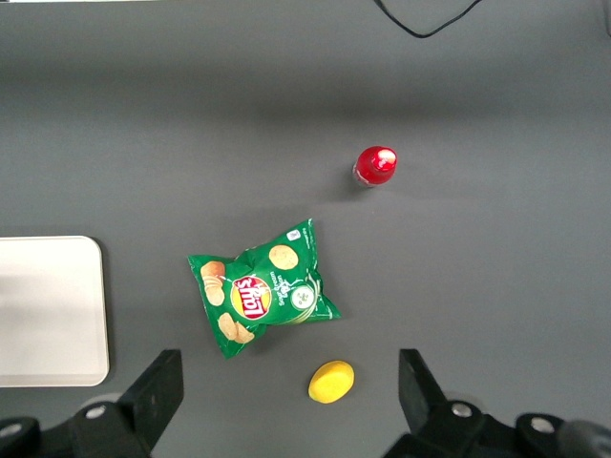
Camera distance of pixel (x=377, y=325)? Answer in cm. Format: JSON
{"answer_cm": 61.8}
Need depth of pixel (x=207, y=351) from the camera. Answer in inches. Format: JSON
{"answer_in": 24.4}
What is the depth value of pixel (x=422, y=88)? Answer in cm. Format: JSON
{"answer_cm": 59.4}
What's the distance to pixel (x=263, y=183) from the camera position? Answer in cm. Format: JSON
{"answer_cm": 60.2}
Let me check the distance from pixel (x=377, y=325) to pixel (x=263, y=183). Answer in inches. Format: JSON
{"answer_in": 11.6}
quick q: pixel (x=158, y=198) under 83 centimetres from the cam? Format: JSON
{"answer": true}
